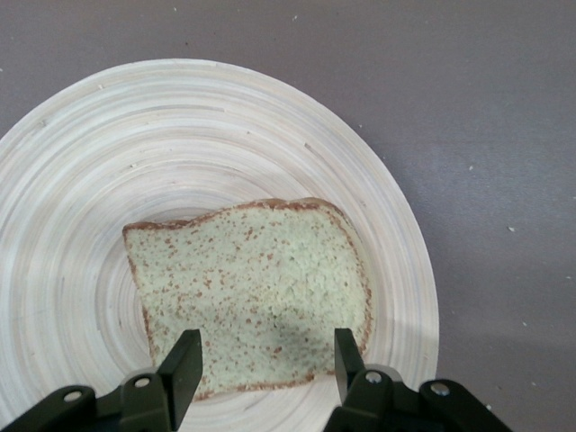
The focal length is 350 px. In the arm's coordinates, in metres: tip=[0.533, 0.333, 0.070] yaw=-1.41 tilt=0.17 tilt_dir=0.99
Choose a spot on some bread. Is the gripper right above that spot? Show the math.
Bread: pixel (253, 280)
Going straight down, the gripper lands at: (278, 322)
Error right in the picture ≈ -0.014 m
Error up in the picture ≈ 0.024 m
Picture right, in the arm's axes = (cos(yaw), sin(yaw)) = (cos(-1.41), sin(-1.41)) = (0.160, -0.987)
Picture up, in the arm's axes = (-sin(yaw), cos(yaw)) = (0.987, 0.160)
Move = error right × picture right + error up × picture up = -0.014 × (0.160, -0.987) + 0.024 × (0.987, 0.160) = (0.021, 0.018) m
Target = tip + move = (0.533, 0.333) + (0.021, 0.018) = (0.554, 0.351) m
Length of the move = √(0.021² + 0.018²) = 0.028 m
Lined up (within 0.02 m)? 0.028 ≥ 0.02, so no
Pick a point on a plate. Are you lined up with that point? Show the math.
Plate: pixel (100, 162)
Going straight down, the gripper lands at: (278, 322)
Error right in the picture ≈ -0.107 m
Error up in the picture ≈ 0.094 m
Picture right, in the arm's axes = (cos(yaw), sin(yaw)) = (cos(-1.41), sin(-1.41)) = (0.160, -0.987)
Picture up, in the arm's axes = (-sin(yaw), cos(yaw)) = (0.987, 0.160)
Move = error right × picture right + error up × picture up = -0.107 × (0.160, -0.987) + 0.094 × (0.987, 0.160) = (0.076, 0.121) m
Target = tip + move = (0.533, 0.333) + (0.076, 0.121) = (0.609, 0.454) m
Length of the move = √(0.076² + 0.121²) = 0.143 m
Lined up (within 0.02 m)? 0.143 ≥ 0.02, so no
